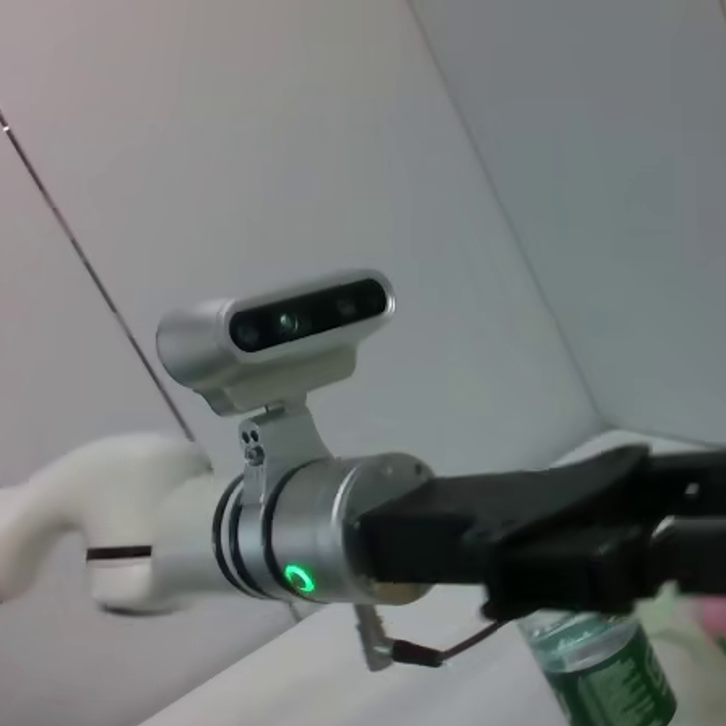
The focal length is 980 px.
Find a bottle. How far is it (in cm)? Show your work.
Position in the image: (608, 691)
Endpoints: (566, 717), (662, 669)
Size in the image = sqrt((662 - 566)^2 + (717 - 669)^2) = 107 px
True size ≈ 5.7 cm
Distance from the camera = focal length * true size / size in the image = 980 * 5.7 / 107 = 52.2 cm
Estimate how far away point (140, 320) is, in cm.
88.1
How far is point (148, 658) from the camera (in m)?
0.904
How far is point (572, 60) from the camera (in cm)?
76.7
